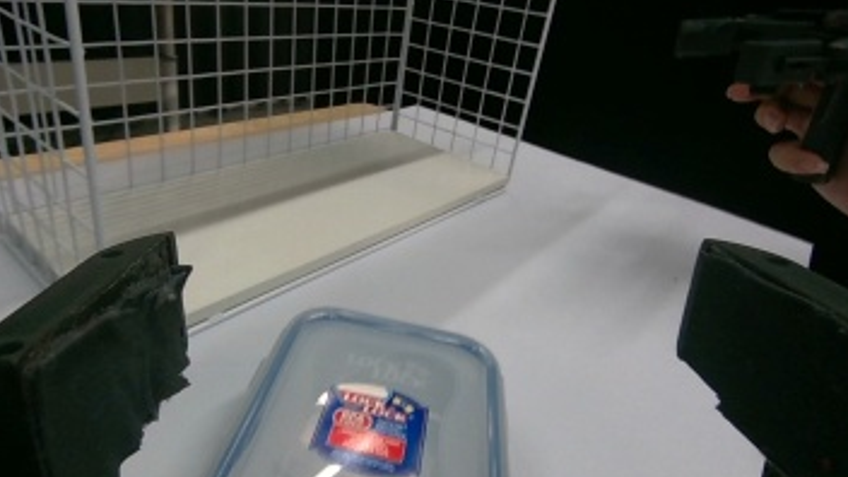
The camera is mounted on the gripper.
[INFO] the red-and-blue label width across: 3.7 cm
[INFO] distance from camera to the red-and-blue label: 18.1 cm
